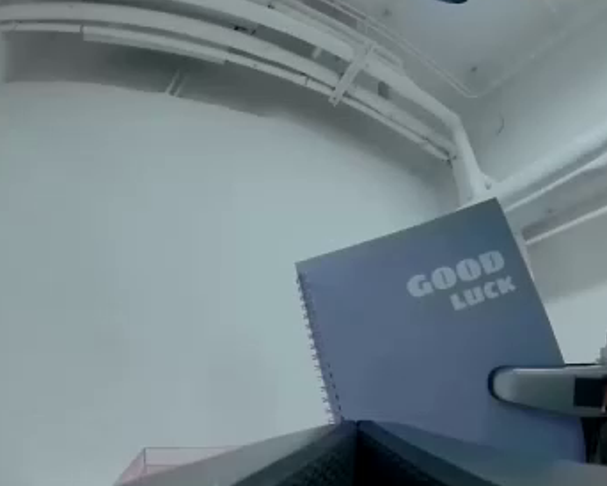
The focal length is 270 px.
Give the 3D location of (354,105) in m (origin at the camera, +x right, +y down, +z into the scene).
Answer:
(0.259, -0.777, 1.440)

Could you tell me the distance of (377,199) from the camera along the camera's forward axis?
1.569 metres

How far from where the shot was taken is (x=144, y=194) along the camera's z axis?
1.050 m

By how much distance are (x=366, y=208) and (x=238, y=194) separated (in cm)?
70.0

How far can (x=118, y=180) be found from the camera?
1.026 m

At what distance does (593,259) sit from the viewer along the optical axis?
0.868 meters

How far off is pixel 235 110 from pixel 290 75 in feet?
1.112

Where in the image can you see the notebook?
(430, 330)

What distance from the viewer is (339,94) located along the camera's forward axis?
1.381m

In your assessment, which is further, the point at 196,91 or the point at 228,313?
the point at 196,91

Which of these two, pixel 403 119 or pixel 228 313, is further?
pixel 403 119

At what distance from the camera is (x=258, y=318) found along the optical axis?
102.1 cm

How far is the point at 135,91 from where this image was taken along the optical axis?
1.232 metres

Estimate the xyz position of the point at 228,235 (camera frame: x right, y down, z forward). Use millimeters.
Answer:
(-311, -36, 1120)

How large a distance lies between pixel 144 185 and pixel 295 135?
82.9cm

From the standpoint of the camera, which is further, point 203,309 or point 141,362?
point 203,309

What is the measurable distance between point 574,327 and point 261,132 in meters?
1.902

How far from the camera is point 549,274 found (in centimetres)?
106.2
